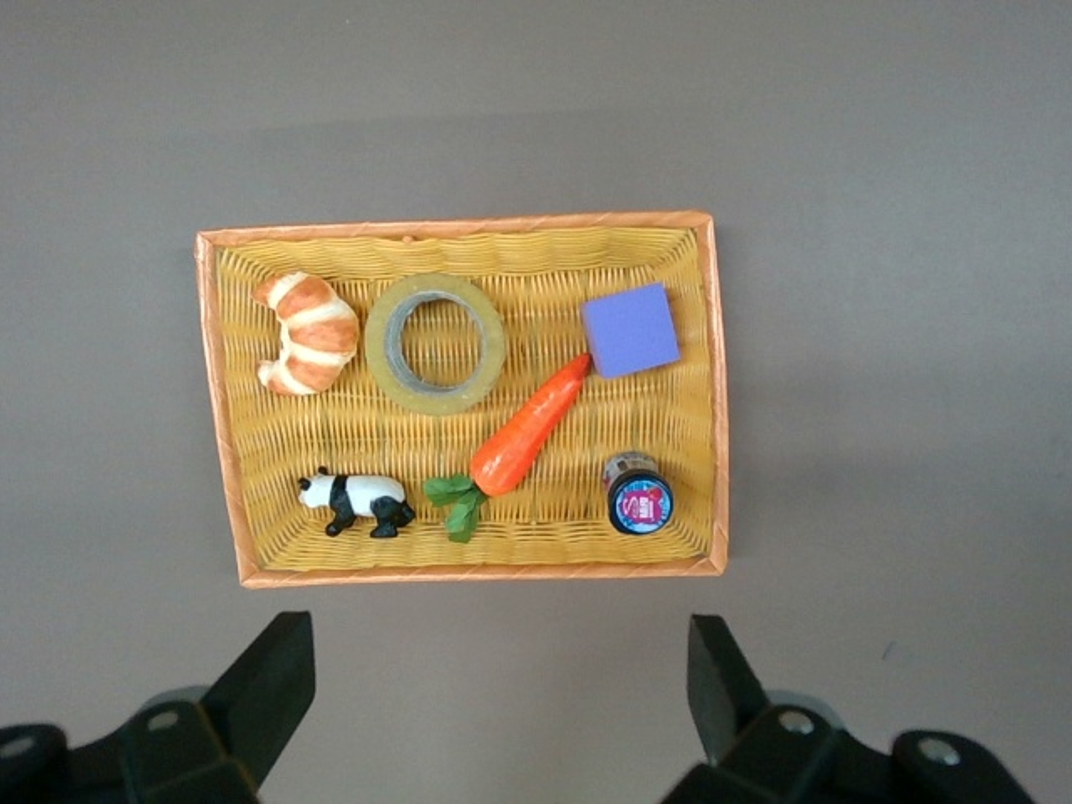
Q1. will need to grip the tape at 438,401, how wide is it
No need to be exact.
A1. roughly 4 in

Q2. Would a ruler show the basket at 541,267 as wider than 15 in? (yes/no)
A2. no

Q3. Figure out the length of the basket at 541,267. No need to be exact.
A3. roughly 16 in

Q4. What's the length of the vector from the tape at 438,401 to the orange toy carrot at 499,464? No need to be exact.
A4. roughly 3 in

